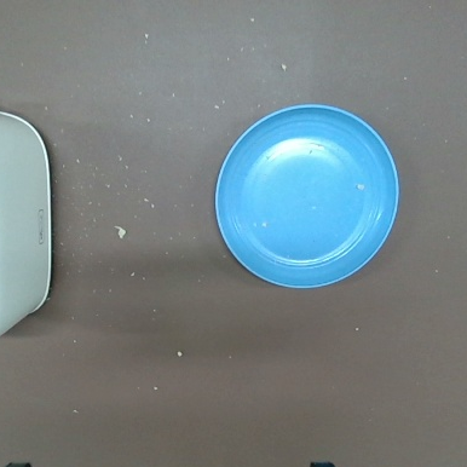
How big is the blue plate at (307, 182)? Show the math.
True size ≈ 19.7 cm
Opposite edges: (307, 105), (307, 287)
Apparent size = 287 − 105 = 182 px
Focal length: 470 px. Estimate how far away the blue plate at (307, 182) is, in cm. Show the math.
Distance from the camera = focal length × true size / apparent size = 470 × 19.7 / 182 = 50.9 cm
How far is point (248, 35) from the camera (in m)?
0.488
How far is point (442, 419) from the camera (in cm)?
60.8
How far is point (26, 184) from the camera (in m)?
0.465
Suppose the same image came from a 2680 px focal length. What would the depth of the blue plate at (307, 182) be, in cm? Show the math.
Distance from the camera = focal length × true size / apparent size = 2680 × 19.7 / 182 = 290.1 cm
